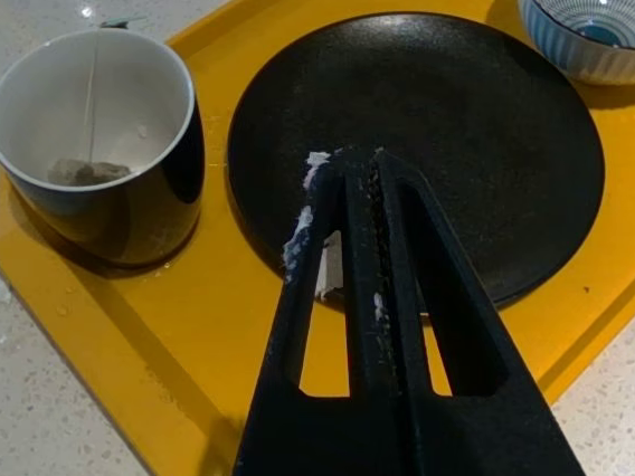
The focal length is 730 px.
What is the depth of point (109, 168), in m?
0.374
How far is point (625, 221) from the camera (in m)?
0.390
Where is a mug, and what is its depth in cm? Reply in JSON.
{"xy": [97, 141], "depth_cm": 36.8}
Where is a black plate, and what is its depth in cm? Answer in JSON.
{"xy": [415, 131], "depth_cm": 41.5}
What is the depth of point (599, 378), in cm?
34.7
